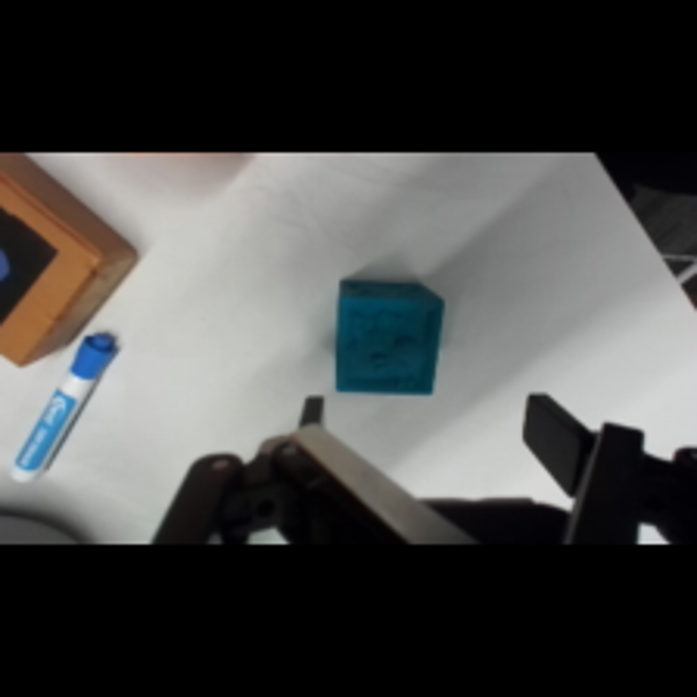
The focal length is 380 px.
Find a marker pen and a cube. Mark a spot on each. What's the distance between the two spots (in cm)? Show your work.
Marker pen: at (66, 402), depth ~ 24.4 cm
Cube: at (390, 337), depth ~ 20.0 cm
Difference across the image ~ 20.9 cm
Depth difference = 24.4 - 20.0 = 4.4 cm
Distance = sqrt(difference across the image**2 + depth difference**2) = sqrt(20.9**2 + 4.4**2) = 21.4 cm
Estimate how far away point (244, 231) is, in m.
0.229
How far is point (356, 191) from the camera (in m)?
0.225
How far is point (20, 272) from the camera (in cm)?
19.6
